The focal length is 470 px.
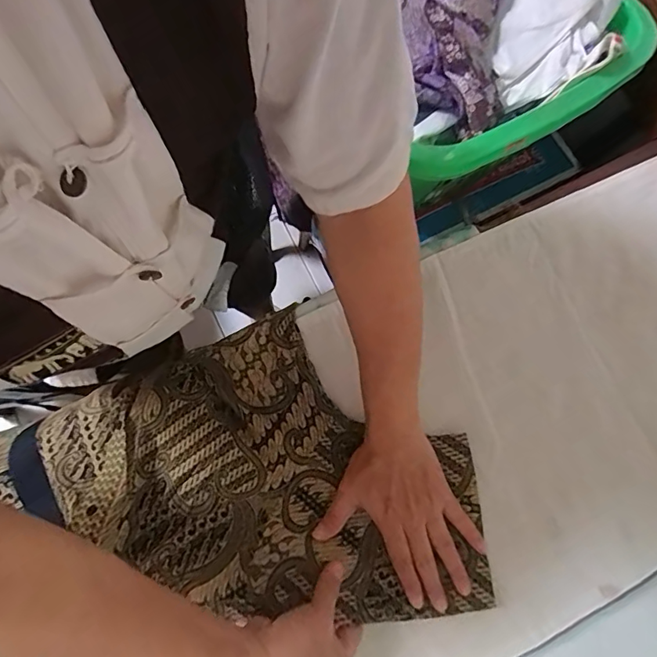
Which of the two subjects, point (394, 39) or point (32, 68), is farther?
point (394, 39)

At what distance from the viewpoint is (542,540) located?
0.49 m

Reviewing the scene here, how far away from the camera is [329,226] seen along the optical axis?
0.37 m

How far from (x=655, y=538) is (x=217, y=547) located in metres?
0.44

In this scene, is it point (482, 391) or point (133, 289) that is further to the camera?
point (482, 391)

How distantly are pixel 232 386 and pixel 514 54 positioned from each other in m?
0.53

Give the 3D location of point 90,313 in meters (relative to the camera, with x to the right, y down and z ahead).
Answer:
(-0.164, -0.010, 0.313)

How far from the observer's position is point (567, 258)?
56.9 cm

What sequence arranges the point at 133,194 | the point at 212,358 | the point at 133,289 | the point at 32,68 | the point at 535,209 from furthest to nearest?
the point at 535,209, the point at 212,358, the point at 133,289, the point at 133,194, the point at 32,68

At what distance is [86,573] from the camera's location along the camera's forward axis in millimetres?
324

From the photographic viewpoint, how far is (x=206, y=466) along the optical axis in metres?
0.49

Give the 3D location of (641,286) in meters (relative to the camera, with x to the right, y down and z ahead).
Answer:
(0.363, -0.050, 0.556)

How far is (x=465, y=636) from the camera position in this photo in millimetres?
470

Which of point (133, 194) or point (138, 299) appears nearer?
point (133, 194)

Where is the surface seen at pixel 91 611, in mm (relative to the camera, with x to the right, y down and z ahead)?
(-159, 189, 313)

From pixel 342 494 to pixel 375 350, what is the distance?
6.44 inches

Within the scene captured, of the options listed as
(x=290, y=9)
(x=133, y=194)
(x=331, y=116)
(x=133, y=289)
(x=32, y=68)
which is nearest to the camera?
(x=32, y=68)

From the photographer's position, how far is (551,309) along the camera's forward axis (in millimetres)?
554

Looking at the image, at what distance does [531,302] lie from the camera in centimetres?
55.4

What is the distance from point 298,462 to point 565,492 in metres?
0.28

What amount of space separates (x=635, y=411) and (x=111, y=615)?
542 mm

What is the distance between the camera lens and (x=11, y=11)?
0.16m

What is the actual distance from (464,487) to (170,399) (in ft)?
1.06
